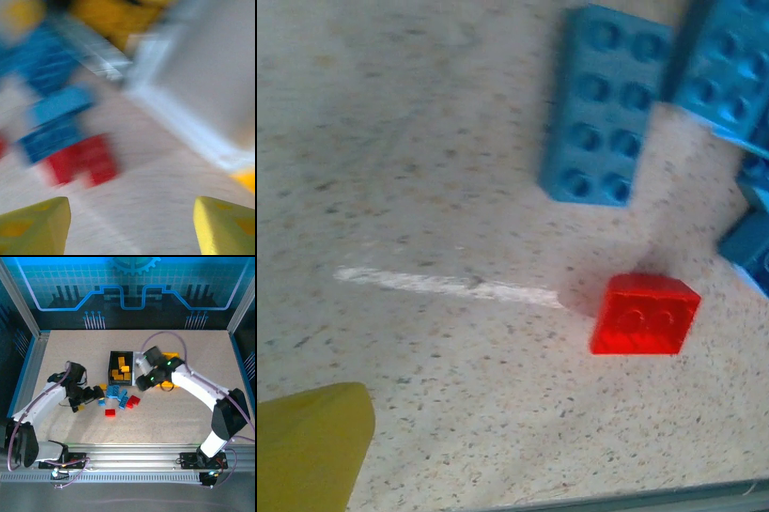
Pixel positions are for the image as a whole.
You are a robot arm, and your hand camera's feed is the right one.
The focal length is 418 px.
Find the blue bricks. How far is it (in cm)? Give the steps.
Location: (604, 107)
Edges: (552, 98), (648, 119)
Span in pixels = √((648 − 552)² + (119 − 98)²) = 98 px
Physical span ≈ 3.5 cm
Depth = focal length × physical span / span in pixels = 418 × 3.5 / 98 = 14.9 cm
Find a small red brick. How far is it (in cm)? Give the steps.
Location: (644, 314)
Edges: (644, 273), (644, 354)
Span in pixels = 354 − 273 = 81 px
Physical span ≈ 3.7 cm
Depth = focal length × physical span / span in pixels = 418 × 3.7 / 81 = 19.1 cm
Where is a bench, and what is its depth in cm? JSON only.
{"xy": [390, 161], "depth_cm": 14.2}
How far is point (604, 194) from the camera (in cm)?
15.2
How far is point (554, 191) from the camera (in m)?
0.146
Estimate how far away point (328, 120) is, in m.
0.131
